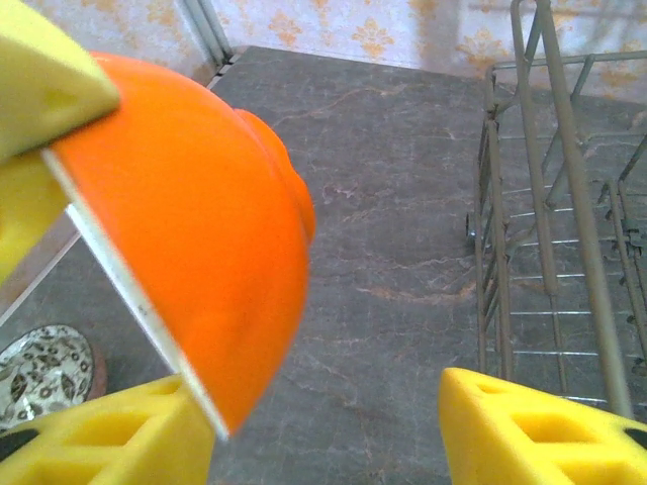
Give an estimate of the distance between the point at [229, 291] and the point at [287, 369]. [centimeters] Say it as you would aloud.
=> Twenty-nine centimetres.
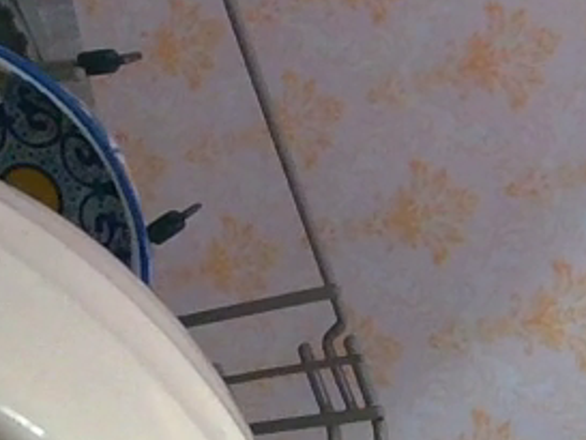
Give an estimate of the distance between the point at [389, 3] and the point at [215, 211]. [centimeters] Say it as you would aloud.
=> Sixteen centimetres.
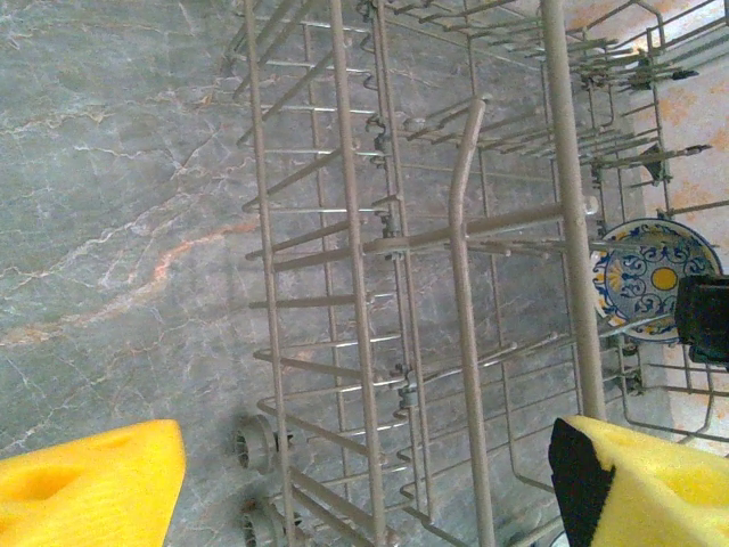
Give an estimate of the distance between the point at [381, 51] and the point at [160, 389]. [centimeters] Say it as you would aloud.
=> Thirty-two centimetres.
